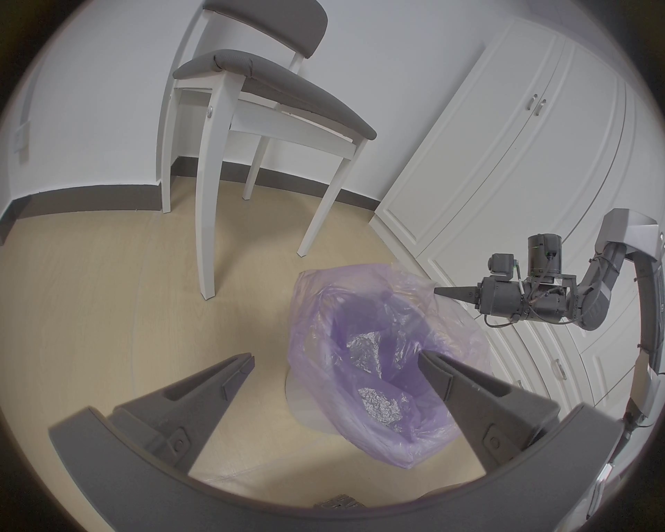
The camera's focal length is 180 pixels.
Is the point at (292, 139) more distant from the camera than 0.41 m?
No.

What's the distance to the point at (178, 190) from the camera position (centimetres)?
54 cm, roughly.

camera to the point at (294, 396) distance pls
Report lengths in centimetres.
Roughly 31 cm from the viewpoint.

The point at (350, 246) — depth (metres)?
Depth: 0.83 m.

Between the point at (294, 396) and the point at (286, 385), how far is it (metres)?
Roughly 0.03 m.

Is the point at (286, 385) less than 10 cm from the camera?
No.

